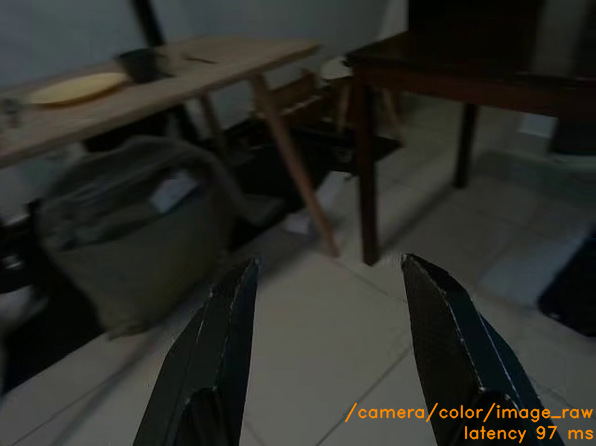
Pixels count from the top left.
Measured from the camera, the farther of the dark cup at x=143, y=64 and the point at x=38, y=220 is the point at x=38, y=220.
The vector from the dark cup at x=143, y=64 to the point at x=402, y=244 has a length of 93.9 cm.
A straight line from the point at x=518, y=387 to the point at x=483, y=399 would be 0.6 cm long.
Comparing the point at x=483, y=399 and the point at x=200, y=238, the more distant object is the point at x=200, y=238.
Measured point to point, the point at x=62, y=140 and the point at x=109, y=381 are 69.1 cm apart.
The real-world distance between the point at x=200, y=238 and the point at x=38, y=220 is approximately 42.1 cm.
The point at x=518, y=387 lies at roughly 6.8 cm from the camera.
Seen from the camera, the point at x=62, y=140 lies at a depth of 66.7 cm.
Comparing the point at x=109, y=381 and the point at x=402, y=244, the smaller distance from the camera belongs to the point at x=109, y=381.
